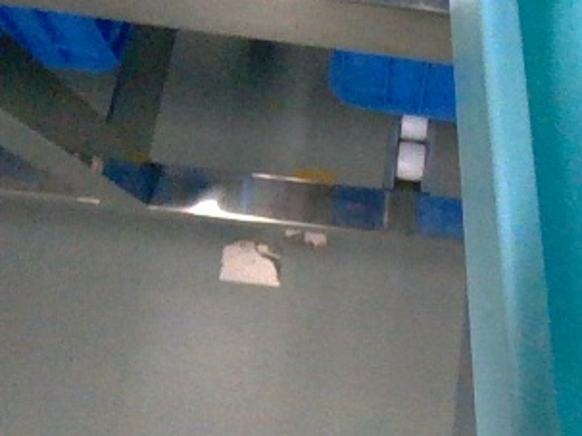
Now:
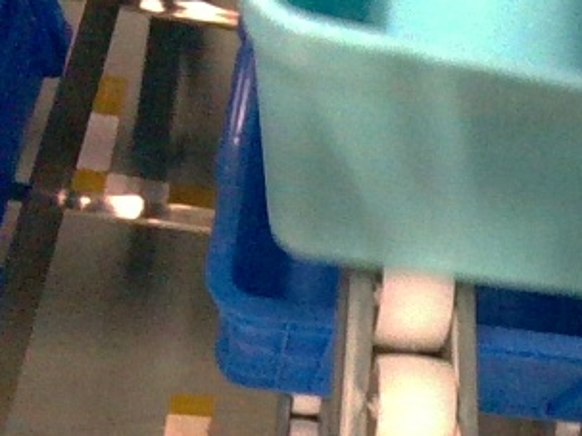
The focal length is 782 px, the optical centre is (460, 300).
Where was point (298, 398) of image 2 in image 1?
[403, 118]
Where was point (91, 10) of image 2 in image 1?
out of view
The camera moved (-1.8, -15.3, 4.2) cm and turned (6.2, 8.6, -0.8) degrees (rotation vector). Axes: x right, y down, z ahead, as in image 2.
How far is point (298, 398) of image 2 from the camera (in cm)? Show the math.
Match in image 1: (403, 118)
Lens distortion: small
Corrected for the turn = (403, 118) rotated by (-6.2, -8.6, 0.8) degrees = (287, 201)
Disparity in y = 201 - 398 = -197 px
Pixels from centre = 201 - 300 = -99 px
Depth = (focal length * move down - pixels from centre * move ahead) / disparity = (782 * (-15.3) - (-99) * 4.2) / (-197) = (-11964.6 - (-415.8)) / (-197) = -11548.8 / (-197) = 58.6 cm
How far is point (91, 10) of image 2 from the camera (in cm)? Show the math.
Match in image 1: out of view, so can't triangulate
Depth by eye ≈ 69.1 cm
